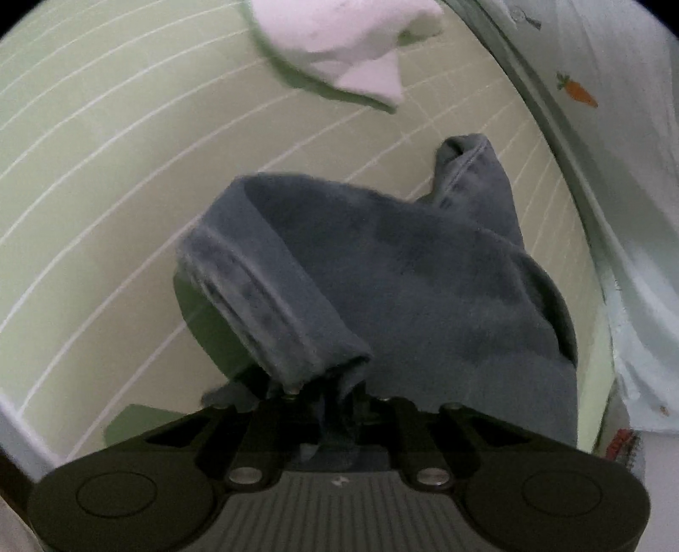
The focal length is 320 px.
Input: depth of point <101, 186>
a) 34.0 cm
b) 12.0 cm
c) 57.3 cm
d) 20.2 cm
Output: b
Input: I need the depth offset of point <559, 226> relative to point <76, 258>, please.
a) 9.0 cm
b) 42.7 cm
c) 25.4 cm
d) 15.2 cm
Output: c
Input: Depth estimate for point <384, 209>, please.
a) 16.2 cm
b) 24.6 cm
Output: a
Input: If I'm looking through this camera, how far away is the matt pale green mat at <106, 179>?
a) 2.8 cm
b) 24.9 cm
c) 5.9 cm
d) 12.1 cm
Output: d
